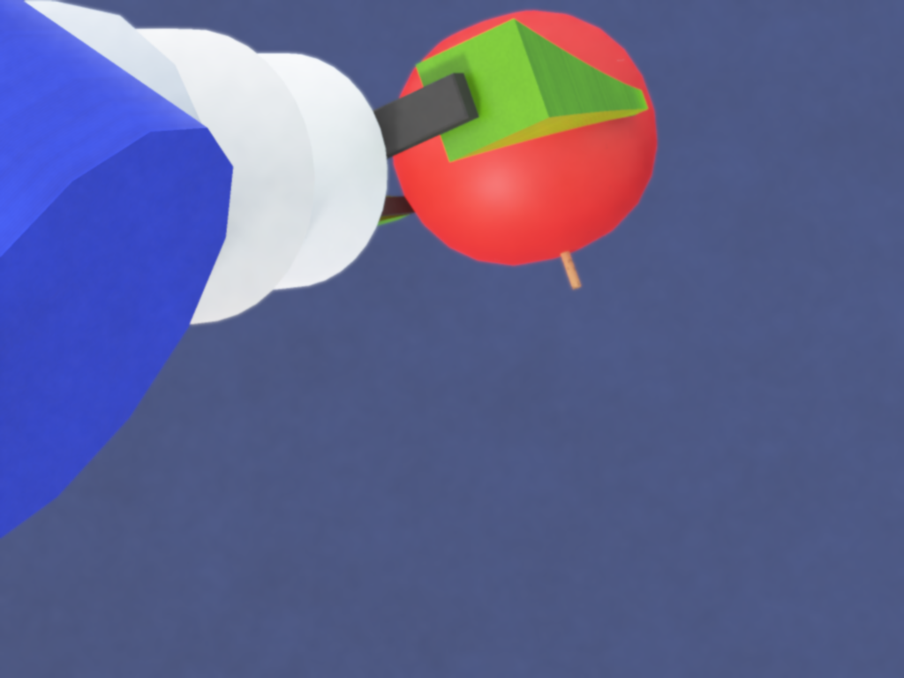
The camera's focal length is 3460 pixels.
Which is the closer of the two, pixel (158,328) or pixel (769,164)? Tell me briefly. Between pixel (158,328) and pixel (769,164), the one that comes first in depth is pixel (158,328).
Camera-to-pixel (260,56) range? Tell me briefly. Relative to the camera, pixel (260,56) sits at a depth of 81.7 centimeters.
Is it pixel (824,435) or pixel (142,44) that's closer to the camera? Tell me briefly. Of pixel (824,435) and pixel (142,44), the camera is closer to pixel (142,44).
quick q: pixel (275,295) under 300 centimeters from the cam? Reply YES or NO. YES
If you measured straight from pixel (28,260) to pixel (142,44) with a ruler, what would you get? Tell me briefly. Taking depth into account, pixel (28,260) and pixel (142,44) are 10.8 centimeters apart.
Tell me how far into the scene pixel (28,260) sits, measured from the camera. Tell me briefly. Pixel (28,260) sits 64.5 centimeters from the camera.
